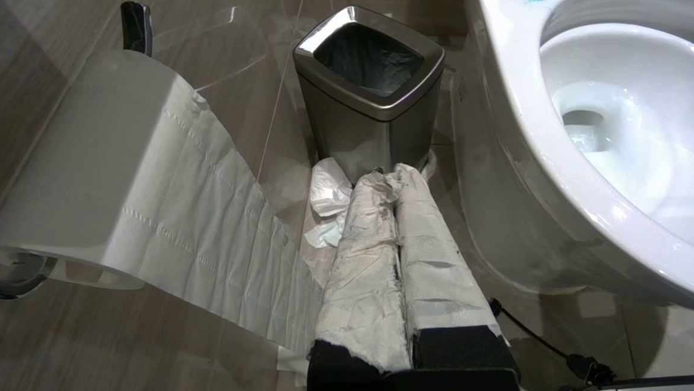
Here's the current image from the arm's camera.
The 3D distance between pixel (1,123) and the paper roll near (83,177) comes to 9.0 centimetres.
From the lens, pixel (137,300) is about 32.3 centimetres away.
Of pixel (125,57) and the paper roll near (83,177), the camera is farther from pixel (125,57).
